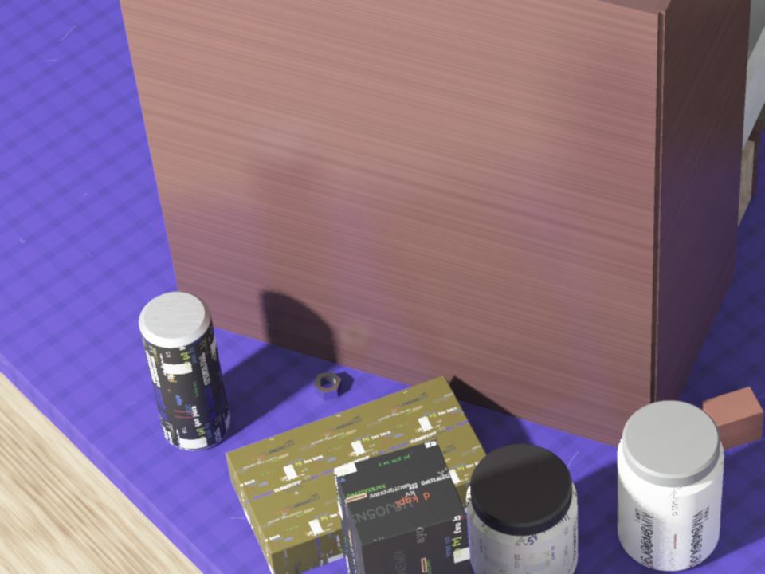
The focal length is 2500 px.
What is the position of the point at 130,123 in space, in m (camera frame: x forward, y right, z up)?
(2.152, -0.217, 0.140)

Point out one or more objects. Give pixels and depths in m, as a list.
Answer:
- nut [327,380]: 1.948 m
- jar [522,513]: 1.744 m

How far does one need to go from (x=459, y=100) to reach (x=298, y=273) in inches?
10.81

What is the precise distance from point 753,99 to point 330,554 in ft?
1.584

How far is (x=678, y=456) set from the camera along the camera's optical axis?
173.9 centimetres

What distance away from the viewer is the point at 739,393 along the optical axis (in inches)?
73.87

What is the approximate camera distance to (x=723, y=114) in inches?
70.41

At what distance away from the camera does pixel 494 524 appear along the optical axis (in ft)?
5.732

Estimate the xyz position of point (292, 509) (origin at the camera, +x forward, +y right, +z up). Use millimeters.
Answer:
(1830, -66, -162)

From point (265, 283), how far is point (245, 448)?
13.5 centimetres

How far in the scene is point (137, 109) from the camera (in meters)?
2.162

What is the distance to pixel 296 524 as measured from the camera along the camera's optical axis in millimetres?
1820

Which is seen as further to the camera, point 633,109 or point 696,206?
point 696,206

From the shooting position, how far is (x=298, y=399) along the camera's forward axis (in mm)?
1944

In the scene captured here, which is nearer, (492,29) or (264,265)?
(492,29)

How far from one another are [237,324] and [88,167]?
0.770 ft

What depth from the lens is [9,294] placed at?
2035 mm

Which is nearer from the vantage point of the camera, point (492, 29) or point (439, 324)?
point (492, 29)
